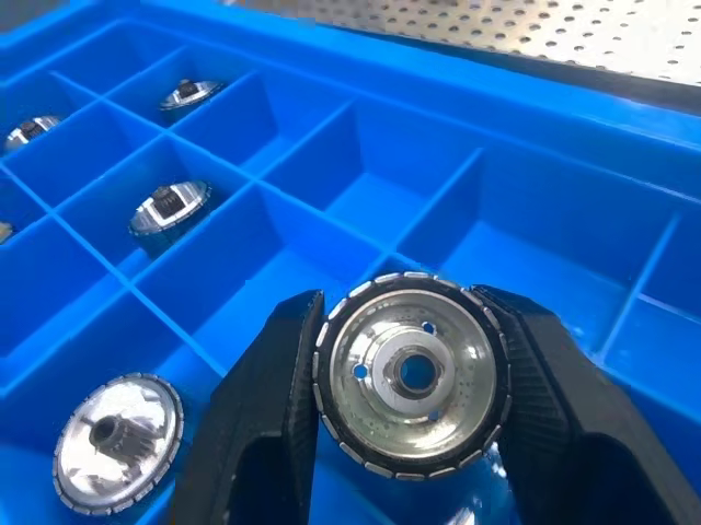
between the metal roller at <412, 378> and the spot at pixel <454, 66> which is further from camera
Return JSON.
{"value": "spot at pixel <454, 66>"}
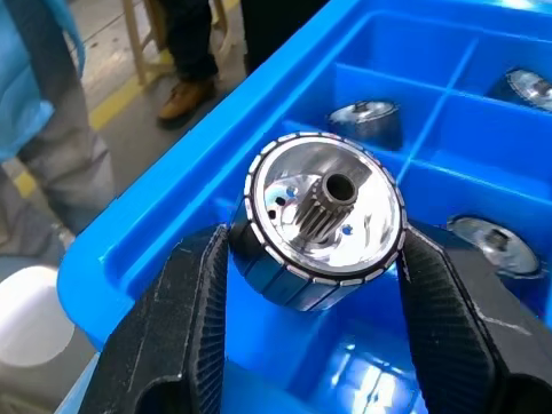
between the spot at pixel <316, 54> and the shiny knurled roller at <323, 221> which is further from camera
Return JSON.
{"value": "spot at pixel <316, 54>"}
